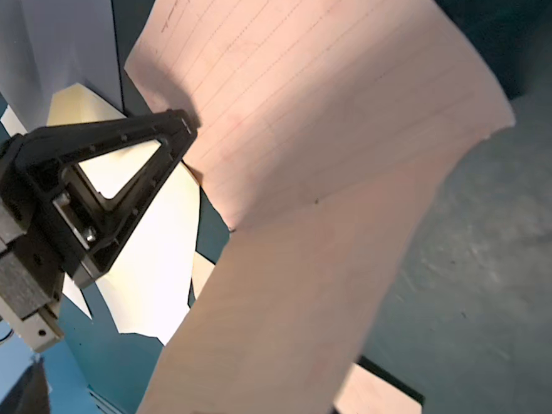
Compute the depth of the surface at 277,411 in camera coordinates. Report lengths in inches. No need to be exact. 4 in
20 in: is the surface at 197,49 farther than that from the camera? No
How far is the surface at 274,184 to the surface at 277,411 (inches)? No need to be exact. 4 in
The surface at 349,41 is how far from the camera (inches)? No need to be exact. 5 in
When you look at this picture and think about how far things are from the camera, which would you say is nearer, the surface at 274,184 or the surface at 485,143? The surface at 485,143
